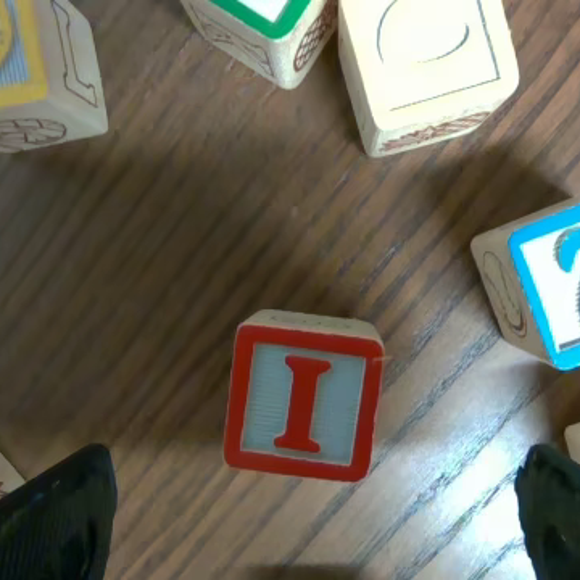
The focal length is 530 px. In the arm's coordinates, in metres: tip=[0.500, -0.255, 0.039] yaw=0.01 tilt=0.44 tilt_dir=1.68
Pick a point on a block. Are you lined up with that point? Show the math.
Block: at (305, 384)
Spot straight below the gripper: (309, 457)
Offset right in the picture ~ -0.001 m
Offset up in the picture ~ 0.015 m
Picture right, in the arm's axes = (cos(yaw), sin(yaw)) = (cos(0.01), sin(0.01)) = (1.000, 0.010)
Picture up, in the arm's axes = (-sin(yaw), cos(yaw)) = (-0.010, 1.000)
Move = offset right * picture right + offset up * picture up = -0.001 * (1.000, 0.010) + 0.015 * (-0.010, 1.000) = (-0.001, 0.015) m
Target = tip + move = (0.500, -0.255) + (-0.001, 0.015) = (0.499, -0.240) m
Distance to move = sqrt((-0.001)**2 + 0.015**2) = 0.015 m
Lined up (within 0.02 m)? 0.015 < 0.02, so yes
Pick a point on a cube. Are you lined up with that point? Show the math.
Cube: at (577, 266)
Spot straight below the gripper: (309, 457)
Offset right in the picture ~ 0.052 m
Offset up in the picture ~ 0.039 m
Picture right, in the arm's axes = (cos(yaw), sin(yaw)) = (cos(0.01), sin(0.01)) = (1.000, 0.010)
Picture up, in the arm's axes = (-sin(yaw), cos(yaw)) = (-0.010, 1.000)
Move = offset right * picture right + offset up * picture up = 0.052 * (1.000, 0.010) + 0.039 * (-0.010, 1.000) = (0.052, 0.040) m
Target = tip + move = (0.500, -0.255) + (0.052, 0.040) = (0.552, -0.215) m
Distance to move = sqrt(0.052**2 + 0.040**2) = 0.066 m
Lined up (within 0.02 m)? 0.066 >= 0.02, so no
